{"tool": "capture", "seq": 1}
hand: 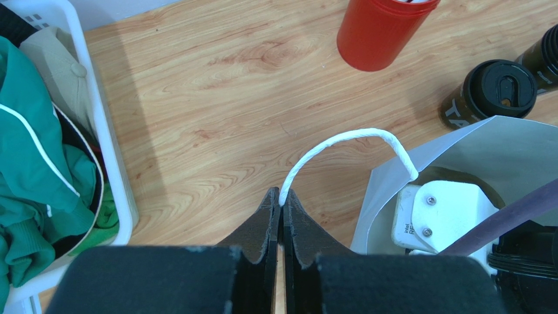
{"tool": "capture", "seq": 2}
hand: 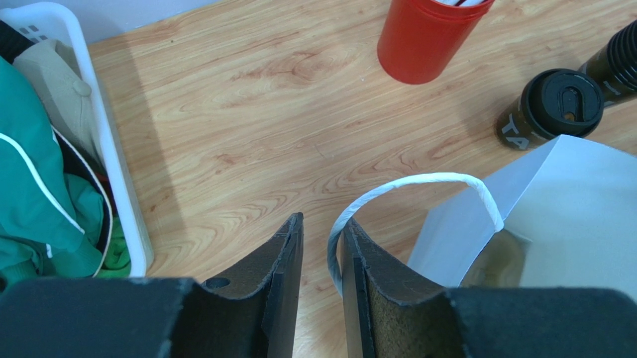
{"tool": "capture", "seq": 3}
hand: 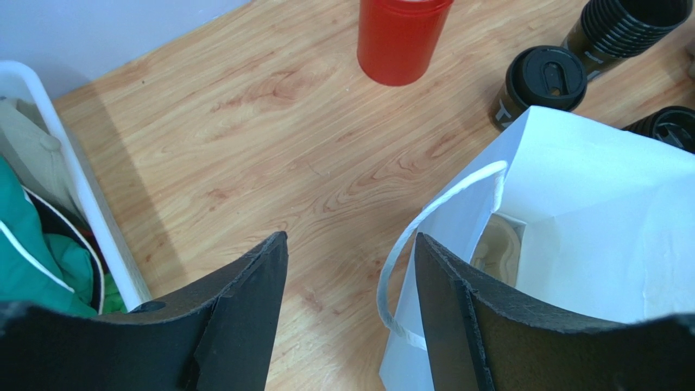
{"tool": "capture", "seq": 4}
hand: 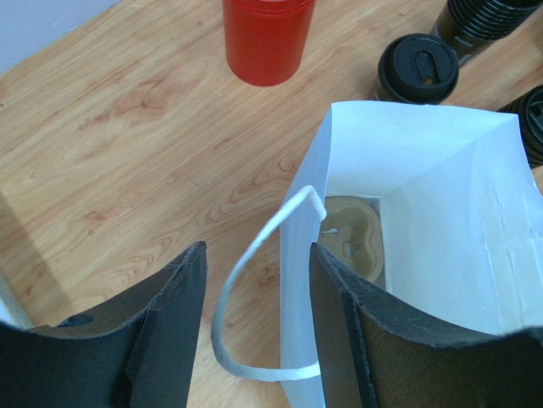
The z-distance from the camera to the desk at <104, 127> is 47.1 cm.
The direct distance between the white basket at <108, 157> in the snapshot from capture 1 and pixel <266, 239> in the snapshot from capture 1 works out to 31.2 cm.
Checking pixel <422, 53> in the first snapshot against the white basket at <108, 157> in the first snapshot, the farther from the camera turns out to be pixel <422, 53> in the first snapshot.
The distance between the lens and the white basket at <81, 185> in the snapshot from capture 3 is 34.4 cm.
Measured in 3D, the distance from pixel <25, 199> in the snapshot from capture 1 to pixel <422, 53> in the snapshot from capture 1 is 57.8 cm.
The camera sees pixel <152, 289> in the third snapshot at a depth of 42.5 cm.
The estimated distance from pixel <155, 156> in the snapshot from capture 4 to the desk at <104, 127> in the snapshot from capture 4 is 7.9 cm.
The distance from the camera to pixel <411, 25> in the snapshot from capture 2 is 36.6 cm.
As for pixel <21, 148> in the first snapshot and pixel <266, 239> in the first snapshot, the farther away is pixel <21, 148> in the first snapshot.
